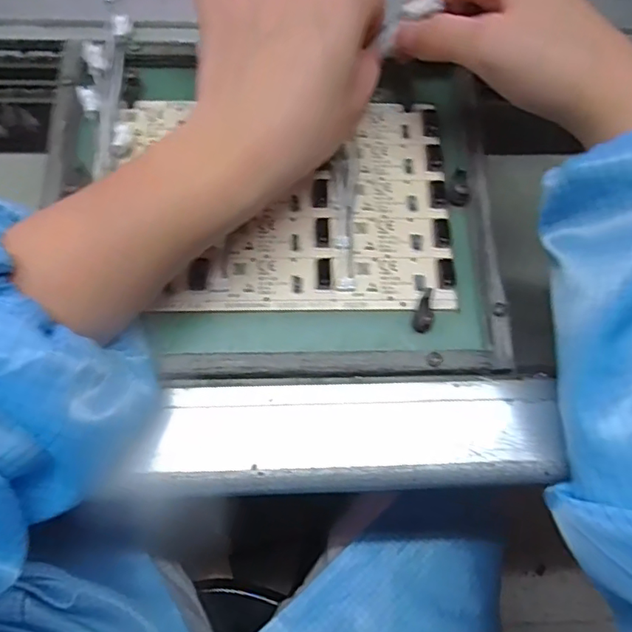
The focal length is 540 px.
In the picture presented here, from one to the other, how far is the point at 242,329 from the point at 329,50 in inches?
5.57

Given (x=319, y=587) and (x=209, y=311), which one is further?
(x=319, y=587)

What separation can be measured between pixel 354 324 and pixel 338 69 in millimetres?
125

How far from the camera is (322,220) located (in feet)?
0.964

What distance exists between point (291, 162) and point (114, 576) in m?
0.343

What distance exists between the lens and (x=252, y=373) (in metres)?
0.260

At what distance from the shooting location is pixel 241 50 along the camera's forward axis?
0.779ft

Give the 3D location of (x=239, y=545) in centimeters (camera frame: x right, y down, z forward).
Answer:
(-10.6, 32.0, 74.8)

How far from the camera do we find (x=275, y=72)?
0.233 meters

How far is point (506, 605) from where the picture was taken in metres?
0.621

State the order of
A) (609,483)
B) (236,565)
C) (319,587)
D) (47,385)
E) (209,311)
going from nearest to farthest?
(47,385) → (609,483) → (209,311) → (319,587) → (236,565)

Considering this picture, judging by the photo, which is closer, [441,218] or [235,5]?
[235,5]

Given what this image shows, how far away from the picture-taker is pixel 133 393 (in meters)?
0.220

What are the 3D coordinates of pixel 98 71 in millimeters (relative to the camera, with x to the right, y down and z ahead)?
(-123, -139, 305)

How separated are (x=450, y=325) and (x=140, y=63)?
0.766 feet

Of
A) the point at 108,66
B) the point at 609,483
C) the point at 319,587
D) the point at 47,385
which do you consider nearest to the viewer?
the point at 47,385

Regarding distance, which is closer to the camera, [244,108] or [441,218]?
[244,108]

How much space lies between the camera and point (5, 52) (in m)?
0.325

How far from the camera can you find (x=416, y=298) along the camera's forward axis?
0.284 metres

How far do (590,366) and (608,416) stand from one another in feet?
0.070

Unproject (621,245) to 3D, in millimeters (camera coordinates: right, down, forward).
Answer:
(121, -28, 214)

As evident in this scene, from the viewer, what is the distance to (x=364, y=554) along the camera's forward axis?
432 mm

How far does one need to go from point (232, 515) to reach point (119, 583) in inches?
14.09
